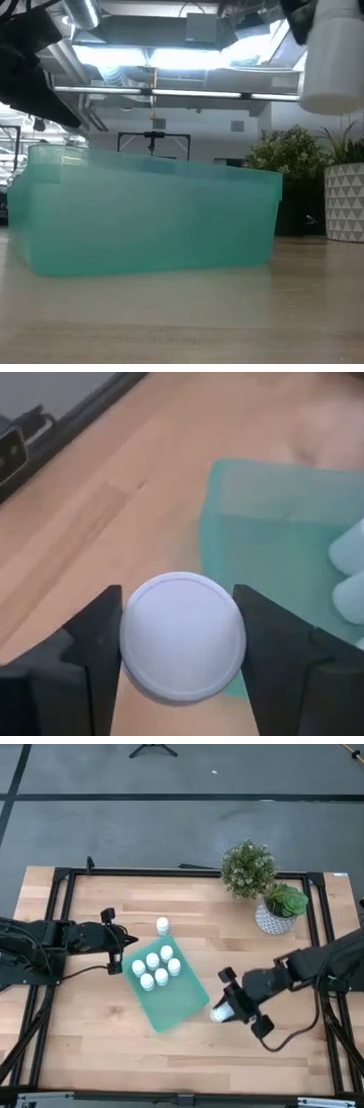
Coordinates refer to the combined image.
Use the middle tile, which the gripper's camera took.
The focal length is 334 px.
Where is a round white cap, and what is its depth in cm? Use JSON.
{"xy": [180, 637], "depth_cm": 9.2}
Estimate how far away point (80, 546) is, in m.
0.299
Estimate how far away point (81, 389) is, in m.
0.390
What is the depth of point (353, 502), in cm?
31.0
